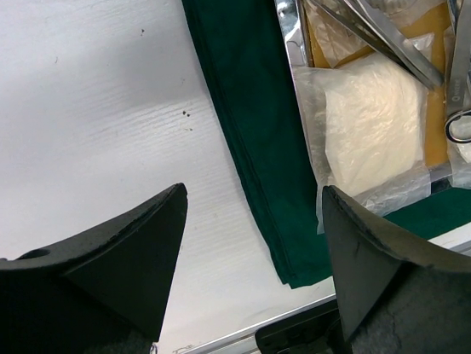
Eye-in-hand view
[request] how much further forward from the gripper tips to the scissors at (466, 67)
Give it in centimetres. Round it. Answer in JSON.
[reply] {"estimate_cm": 10}
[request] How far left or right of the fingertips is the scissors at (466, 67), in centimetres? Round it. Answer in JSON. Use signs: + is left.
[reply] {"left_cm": -13}
